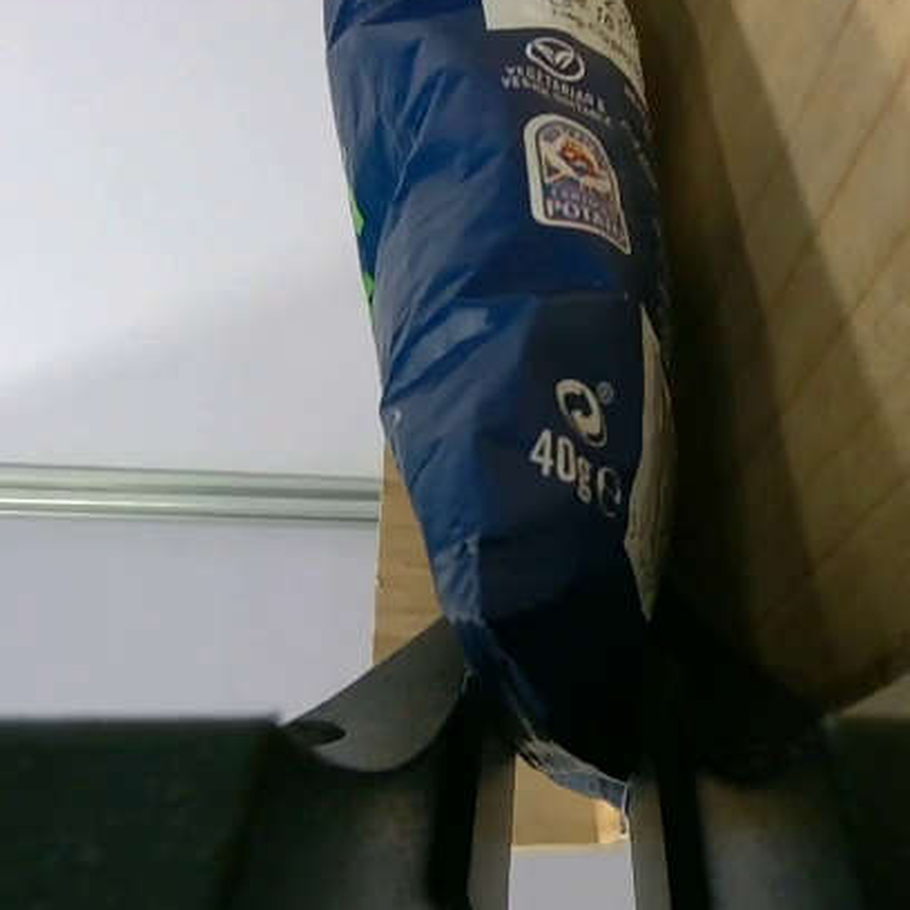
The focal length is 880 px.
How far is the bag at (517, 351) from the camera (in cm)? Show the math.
True size ≈ 3.1 cm
Opposite edges: (379, 370), (665, 332)
Size in the image = √((665 − 379)² + (370 − 332)²) = 289 px
Depth = focal length × true size / size in the image = 880 × 3.1 / 289 = 9.4 cm
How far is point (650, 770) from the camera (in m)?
0.081
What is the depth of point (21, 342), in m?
0.535
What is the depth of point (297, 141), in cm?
42.4
